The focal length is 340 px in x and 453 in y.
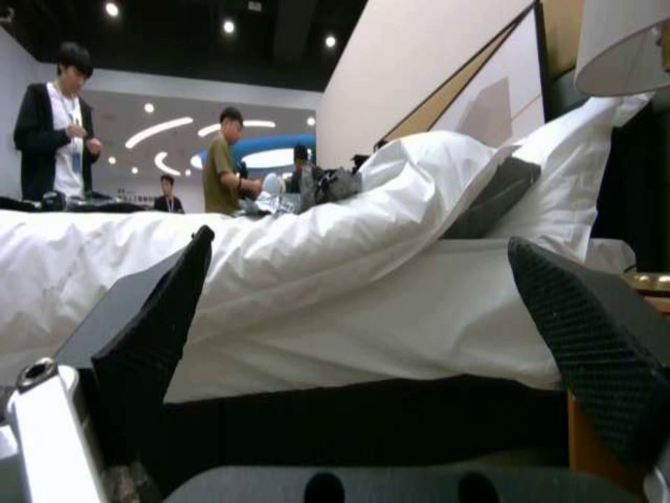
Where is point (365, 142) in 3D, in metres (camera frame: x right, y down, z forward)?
(0.257, -0.704, 2.908)

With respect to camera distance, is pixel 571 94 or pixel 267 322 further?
pixel 571 94

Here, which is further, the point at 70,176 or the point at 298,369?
the point at 70,176

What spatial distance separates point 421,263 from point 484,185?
22.1 centimetres

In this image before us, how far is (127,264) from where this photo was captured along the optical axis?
0.500m

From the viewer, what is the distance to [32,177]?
2.189 m

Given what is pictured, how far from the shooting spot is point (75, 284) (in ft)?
1.560

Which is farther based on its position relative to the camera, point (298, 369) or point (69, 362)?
point (298, 369)

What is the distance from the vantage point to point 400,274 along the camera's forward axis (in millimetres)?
622

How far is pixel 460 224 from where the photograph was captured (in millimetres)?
790

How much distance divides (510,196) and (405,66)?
154.4cm

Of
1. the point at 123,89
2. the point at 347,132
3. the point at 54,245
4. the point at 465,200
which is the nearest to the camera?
the point at 54,245

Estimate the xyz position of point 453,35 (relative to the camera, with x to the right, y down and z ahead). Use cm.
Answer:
(57.5, -79.2, 164.3)

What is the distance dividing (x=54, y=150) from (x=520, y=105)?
2698mm

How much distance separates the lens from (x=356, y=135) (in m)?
3.135

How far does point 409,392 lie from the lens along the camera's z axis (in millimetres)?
646

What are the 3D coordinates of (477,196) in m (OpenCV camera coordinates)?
(0.331, -0.097, 0.789)

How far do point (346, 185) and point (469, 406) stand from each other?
411 millimetres

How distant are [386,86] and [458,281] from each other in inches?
80.17

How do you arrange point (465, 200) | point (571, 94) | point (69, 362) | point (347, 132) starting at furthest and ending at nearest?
point (347, 132) > point (571, 94) > point (465, 200) > point (69, 362)

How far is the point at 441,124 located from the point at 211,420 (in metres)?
1.428

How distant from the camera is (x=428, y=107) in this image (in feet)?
5.881

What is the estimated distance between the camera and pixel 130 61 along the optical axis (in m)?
4.704
